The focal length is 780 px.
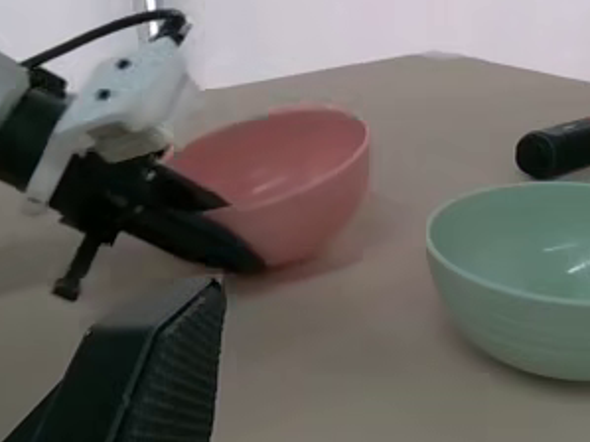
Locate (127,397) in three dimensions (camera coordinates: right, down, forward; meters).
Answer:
(-0.014, 0.015, 0.069)

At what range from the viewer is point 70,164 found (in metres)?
0.37

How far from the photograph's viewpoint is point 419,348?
356 mm

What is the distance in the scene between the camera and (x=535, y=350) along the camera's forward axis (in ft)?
0.98

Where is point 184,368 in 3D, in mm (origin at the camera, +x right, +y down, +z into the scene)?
(-11, 15, 83)

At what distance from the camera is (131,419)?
0.07 meters

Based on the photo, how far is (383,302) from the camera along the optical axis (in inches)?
15.61

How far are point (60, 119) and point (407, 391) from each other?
20.7cm

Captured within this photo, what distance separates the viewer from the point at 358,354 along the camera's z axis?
35.4cm

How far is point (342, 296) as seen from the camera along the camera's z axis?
1.330ft

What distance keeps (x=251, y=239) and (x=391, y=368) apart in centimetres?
10.6

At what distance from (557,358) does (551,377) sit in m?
0.02

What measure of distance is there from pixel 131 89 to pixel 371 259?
17.0 cm

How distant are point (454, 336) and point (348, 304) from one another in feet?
0.20

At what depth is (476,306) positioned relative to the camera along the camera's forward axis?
307 millimetres

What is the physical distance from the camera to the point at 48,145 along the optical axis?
1.183 feet

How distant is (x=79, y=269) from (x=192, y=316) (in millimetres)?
326

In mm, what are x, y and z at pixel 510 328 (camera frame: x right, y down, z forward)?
(84, 42, 300)
